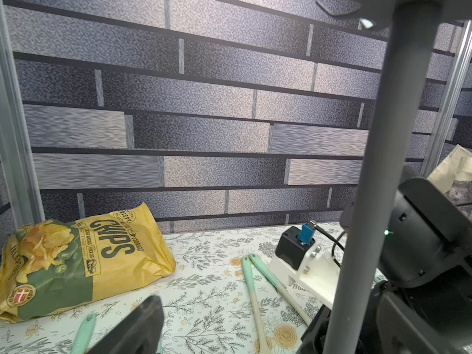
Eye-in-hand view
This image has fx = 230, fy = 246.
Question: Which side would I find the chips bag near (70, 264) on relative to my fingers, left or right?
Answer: left

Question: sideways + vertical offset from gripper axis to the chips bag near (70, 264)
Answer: left by 0.319 metres and down by 0.203 metres

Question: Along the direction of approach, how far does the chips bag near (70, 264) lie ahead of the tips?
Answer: 0.209 metres

